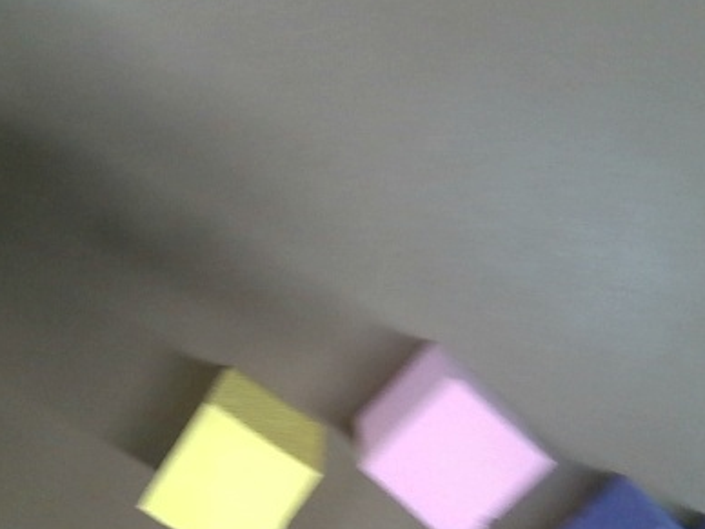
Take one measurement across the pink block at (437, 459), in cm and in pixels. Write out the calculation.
True span ≈ 6.1 cm
Opposite edges: (396, 501), (491, 406)
Span in the image = √((491 - 396)² + (501 - 406)²) = 134 px
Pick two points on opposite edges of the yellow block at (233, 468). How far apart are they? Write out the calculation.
True span ≈ 6.4 cm
Opposite edges: (178, 435), (298, 508)
Span in the image = √((298 - 178)² + (508 - 435)²) = 140 px
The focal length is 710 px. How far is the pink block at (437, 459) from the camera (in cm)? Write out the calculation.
Distance from the camera = focal length · true span / span in the image = 710 · 6.1 / 134 = 32.3 cm
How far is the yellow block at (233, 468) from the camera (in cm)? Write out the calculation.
Distance from the camera = focal length · true span / span in the image = 710 · 6.4 / 140 = 32.5 cm
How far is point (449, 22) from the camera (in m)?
0.341
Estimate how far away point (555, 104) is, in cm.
34.6
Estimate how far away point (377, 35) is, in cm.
34.3
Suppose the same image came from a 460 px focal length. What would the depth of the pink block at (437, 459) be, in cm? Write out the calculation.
Distance from the camera = focal length · true span / span in the image = 460 · 6.1 / 134 = 20.9 cm
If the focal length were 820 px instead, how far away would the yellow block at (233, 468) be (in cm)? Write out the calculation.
Distance from the camera = focal length · true span / span in the image = 820 · 6.4 / 140 = 37.5 cm
